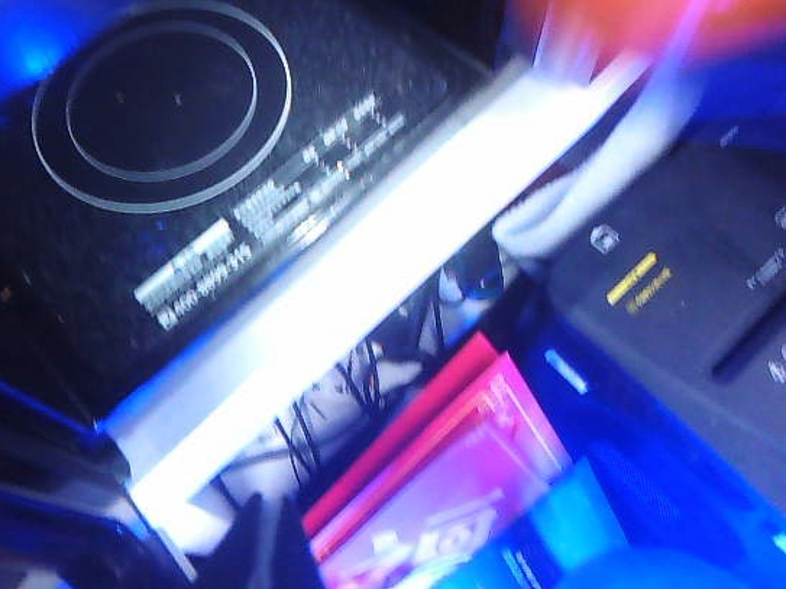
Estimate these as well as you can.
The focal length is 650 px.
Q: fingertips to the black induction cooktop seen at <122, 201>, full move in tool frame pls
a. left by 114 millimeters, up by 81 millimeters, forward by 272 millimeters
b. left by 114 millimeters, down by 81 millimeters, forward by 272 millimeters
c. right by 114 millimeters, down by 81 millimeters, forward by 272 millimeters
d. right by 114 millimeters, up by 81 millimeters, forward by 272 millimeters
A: b
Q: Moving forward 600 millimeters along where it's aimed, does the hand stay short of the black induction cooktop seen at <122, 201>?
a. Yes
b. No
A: b
